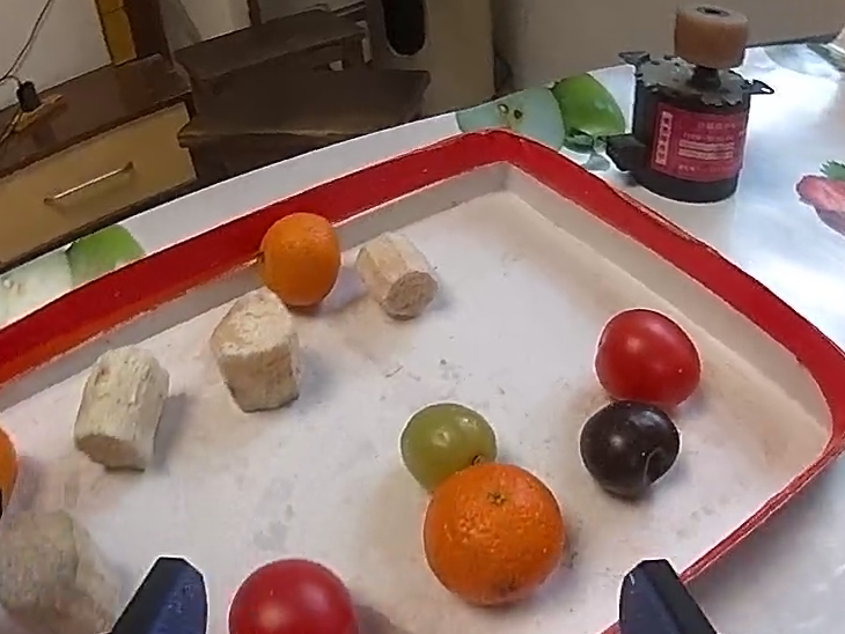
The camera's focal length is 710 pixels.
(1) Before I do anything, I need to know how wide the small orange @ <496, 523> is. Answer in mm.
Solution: Probably around 35 mm.
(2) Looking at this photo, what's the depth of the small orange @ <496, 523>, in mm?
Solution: 169 mm.
